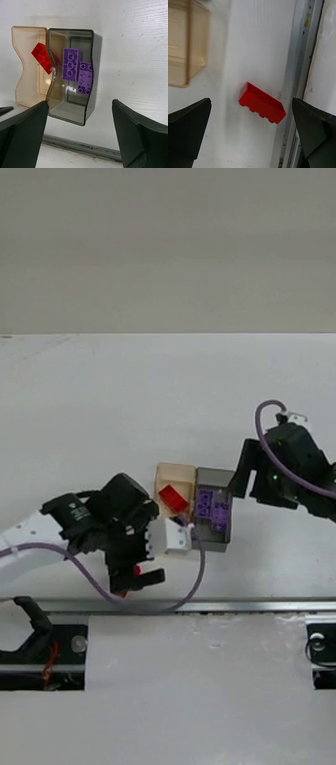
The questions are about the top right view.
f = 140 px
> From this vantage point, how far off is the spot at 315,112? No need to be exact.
About 96 mm.
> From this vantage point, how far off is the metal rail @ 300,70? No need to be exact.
About 201 mm.
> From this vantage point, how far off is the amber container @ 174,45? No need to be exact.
About 177 mm.
